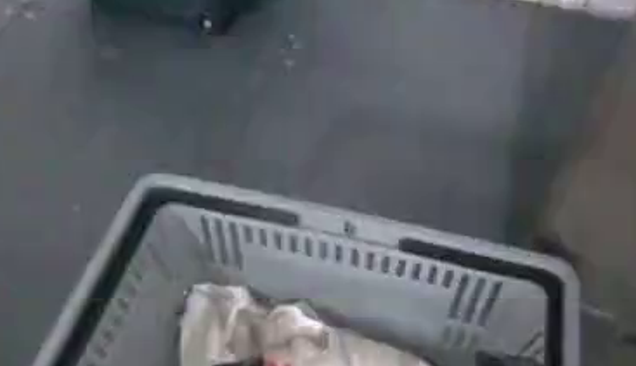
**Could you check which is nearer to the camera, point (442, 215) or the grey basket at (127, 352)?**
the grey basket at (127, 352)

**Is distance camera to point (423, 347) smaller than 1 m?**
yes

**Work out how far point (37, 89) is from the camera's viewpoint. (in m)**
about 0.96 m

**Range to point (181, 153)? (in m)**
about 0.87 m

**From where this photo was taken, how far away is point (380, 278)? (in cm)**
about 57 cm

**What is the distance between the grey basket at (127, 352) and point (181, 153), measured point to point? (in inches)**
about 15 in

